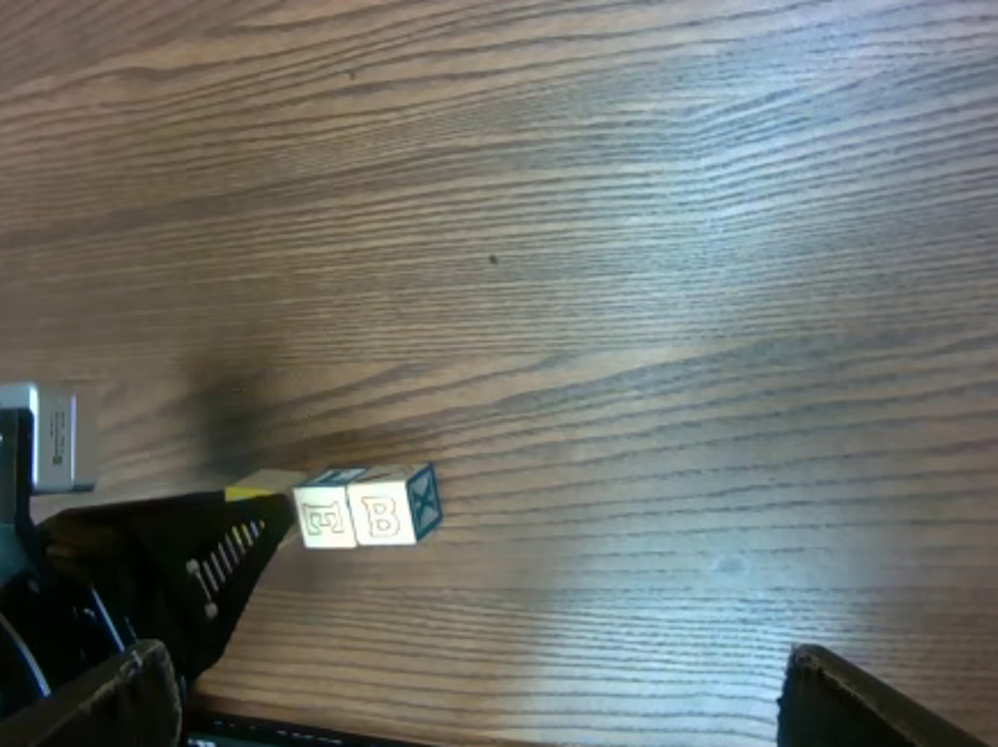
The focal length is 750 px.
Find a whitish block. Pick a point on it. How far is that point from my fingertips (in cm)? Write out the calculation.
Where the fingertips would meet: at (472, 684), depth ≈ 9.5 cm
Whitish block: at (396, 493), depth ≈ 33.0 cm
Forward = object depth - fingertip depth = 33.0 - 9.5 = 23.5 cm
Right of the fingertips ≈ -3.4 cm
Down from the fingertips ≈ 0.2 cm
Total distance = √(forward² + right² + down²) = √(23.5² + (-3.4)² + 0.2²) = 23.7 cm
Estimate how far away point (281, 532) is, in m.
0.34
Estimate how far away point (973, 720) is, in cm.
28.9
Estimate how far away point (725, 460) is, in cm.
30.3
